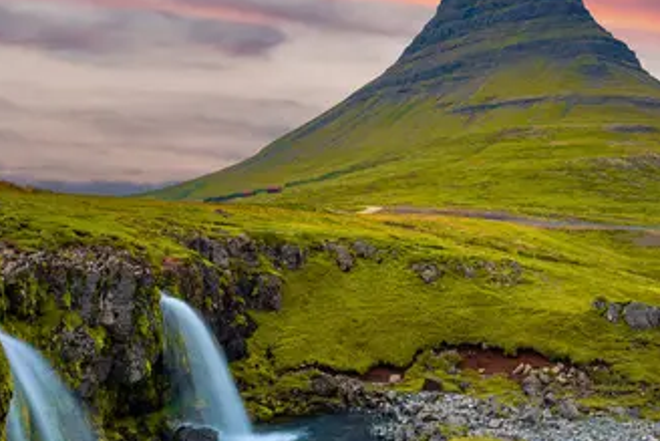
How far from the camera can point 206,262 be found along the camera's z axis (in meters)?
78.9

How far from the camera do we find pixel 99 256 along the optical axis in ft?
208

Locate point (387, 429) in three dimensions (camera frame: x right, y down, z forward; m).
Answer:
(4.72, 17.26, 59.87)

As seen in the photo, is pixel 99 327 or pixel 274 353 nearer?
pixel 99 327

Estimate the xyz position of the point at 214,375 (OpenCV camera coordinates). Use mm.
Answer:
(-10362, 14057, 67313)

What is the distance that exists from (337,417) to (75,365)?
911 inches

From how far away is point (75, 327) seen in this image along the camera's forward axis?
181 feet

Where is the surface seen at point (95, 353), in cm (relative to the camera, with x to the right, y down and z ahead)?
(-1684, 970, 5483)

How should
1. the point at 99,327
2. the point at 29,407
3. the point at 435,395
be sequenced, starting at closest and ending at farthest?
the point at 29,407
the point at 99,327
the point at 435,395

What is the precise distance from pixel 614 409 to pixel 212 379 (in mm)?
35824

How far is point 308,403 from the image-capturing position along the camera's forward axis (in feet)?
223

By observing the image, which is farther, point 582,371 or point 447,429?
point 582,371

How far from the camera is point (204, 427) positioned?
2224 inches

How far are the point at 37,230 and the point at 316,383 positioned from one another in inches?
1146

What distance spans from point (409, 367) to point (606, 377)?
19549 millimetres

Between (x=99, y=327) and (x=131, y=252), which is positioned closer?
(x=99, y=327)

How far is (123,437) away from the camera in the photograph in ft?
176

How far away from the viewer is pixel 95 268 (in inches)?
2345

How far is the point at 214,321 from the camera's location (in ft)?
246

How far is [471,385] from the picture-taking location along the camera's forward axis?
70.0 m

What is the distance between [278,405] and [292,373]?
21.4ft

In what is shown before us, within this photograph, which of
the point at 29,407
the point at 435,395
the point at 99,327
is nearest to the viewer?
the point at 29,407

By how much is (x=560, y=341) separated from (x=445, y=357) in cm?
1212
